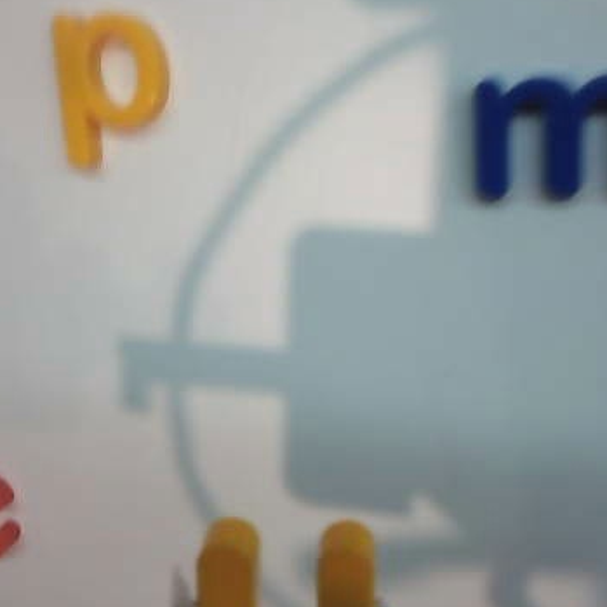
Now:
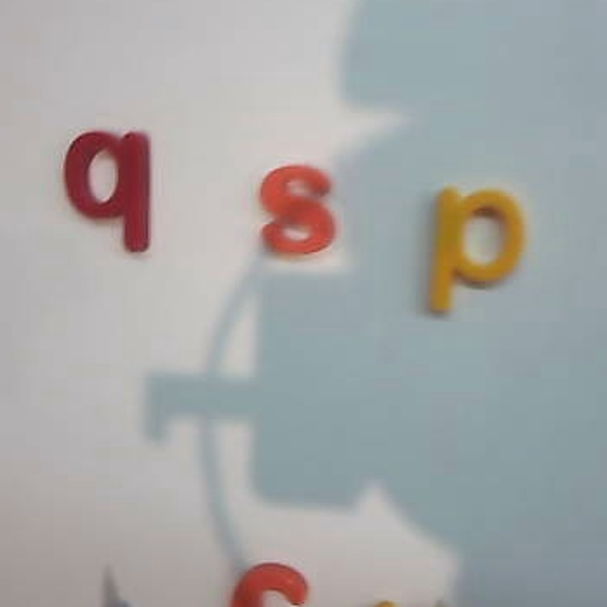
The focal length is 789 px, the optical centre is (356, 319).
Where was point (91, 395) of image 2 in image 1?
out of view
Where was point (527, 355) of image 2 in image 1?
[196, 216]
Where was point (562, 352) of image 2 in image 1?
[233, 208]
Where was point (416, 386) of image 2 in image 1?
[81, 262]
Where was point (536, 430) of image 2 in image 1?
[220, 304]
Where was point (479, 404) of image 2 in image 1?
[153, 278]
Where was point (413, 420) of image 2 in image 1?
[85, 301]
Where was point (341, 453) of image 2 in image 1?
[16, 345]
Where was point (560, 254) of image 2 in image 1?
[213, 87]
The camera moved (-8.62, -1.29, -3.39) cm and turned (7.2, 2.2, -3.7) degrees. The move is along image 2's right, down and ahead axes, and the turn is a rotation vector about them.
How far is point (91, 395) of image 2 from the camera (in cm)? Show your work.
Same point in image 1: out of view, so can't triangulate
Depth ~ 23.0 cm
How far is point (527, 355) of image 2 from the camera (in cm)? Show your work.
Same point in image 1: (196, 216)
Lens distortion: small
With the camera's turn undone = (196, 216) rotated by (-7.2, -2.2, 3.7) degrees = (170, 304)
Shift in x = 170 - 527 = -357 px
Pixels from centre = 170 - 356 = -186 px
Depth = (focal length * move right - pixels from centre * move ahead) / shift = (789 * (-8.62) - (-186) * (-3.39)) / (-357) = (-6801.18 - 630.54) / (-357) = -7431.72 / (-357) = 20.8 cm
